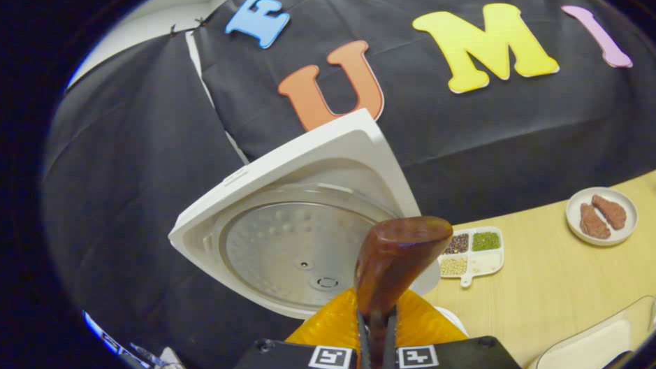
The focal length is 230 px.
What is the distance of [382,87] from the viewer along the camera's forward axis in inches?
22.54

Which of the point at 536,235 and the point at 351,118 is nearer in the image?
the point at 351,118

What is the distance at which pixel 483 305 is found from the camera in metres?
0.282

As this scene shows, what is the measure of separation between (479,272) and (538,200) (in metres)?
0.371

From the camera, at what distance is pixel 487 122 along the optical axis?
1.542 feet

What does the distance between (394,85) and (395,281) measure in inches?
24.17

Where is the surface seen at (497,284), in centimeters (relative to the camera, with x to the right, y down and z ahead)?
(32.0, 22.1, 30.4)

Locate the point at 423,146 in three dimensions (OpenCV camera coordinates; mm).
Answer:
(261, -125, 583)

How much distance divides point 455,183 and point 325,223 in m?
0.551

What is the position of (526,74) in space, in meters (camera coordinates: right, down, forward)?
(0.504, -0.362, 0.355)

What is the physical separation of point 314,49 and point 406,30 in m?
0.286

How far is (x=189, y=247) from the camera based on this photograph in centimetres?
16.8

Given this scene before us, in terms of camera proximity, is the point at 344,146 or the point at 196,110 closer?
the point at 344,146

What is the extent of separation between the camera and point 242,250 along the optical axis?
18.2 cm

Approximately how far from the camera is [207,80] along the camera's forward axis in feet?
2.158

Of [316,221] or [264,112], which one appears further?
[264,112]

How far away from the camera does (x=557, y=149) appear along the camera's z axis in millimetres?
371

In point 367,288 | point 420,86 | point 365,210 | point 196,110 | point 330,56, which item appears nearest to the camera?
point 367,288

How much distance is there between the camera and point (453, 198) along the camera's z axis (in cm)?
59.1

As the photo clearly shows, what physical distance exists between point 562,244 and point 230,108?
1.037m

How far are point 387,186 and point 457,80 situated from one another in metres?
0.555

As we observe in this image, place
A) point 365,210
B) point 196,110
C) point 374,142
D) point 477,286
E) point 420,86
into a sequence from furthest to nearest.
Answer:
point 196,110 > point 420,86 > point 477,286 > point 365,210 > point 374,142

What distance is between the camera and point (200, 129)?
0.707 m
